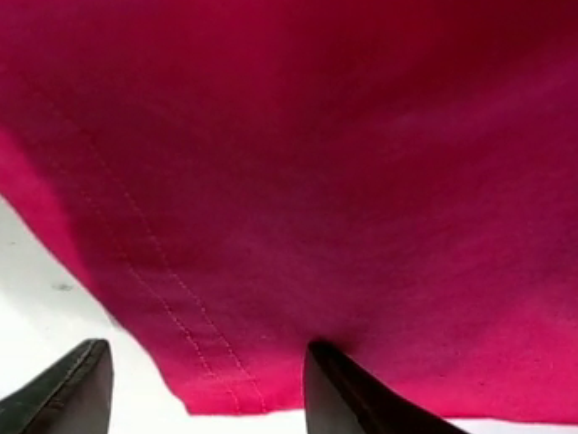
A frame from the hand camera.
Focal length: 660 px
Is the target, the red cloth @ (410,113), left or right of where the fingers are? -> right
